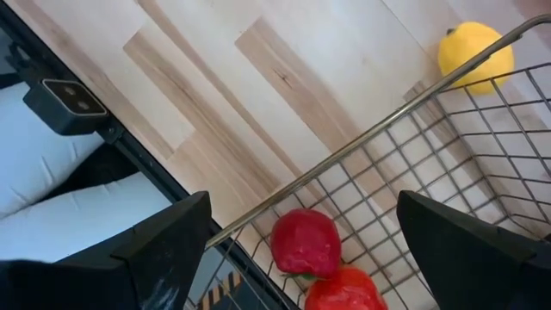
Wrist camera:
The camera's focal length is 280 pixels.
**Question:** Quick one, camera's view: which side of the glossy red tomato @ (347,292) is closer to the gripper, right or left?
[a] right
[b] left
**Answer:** [b]

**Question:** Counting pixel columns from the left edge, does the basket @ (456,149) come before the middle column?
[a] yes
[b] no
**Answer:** [b]

